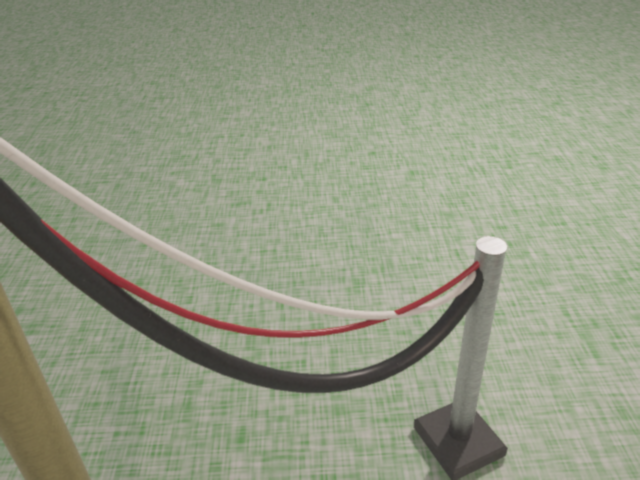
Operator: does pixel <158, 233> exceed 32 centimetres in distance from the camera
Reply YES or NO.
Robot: YES.
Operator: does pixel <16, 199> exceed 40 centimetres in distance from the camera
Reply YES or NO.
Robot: NO.
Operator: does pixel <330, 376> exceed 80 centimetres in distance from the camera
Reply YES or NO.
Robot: NO.
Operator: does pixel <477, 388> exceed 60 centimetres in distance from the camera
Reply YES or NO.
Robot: NO.
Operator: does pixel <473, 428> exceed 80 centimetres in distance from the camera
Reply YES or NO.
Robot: NO.
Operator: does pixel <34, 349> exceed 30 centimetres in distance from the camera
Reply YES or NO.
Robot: YES.
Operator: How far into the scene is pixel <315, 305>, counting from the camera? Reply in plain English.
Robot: It's roughly 33.6 centimetres from the lens.
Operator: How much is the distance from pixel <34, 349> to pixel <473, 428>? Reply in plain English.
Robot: Close to 44.7 centimetres.
